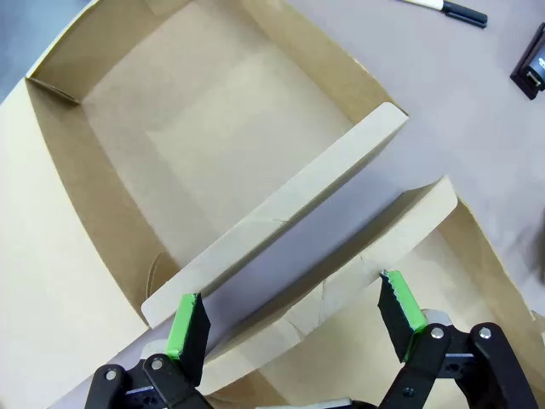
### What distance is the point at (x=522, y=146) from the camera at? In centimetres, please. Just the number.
21.7

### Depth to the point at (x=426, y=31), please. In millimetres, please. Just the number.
233

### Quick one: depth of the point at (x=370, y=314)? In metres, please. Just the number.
0.231

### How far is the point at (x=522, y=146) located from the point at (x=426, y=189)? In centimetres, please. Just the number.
16.6

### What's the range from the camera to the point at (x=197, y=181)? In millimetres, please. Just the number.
253

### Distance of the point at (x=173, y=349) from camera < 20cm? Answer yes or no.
yes

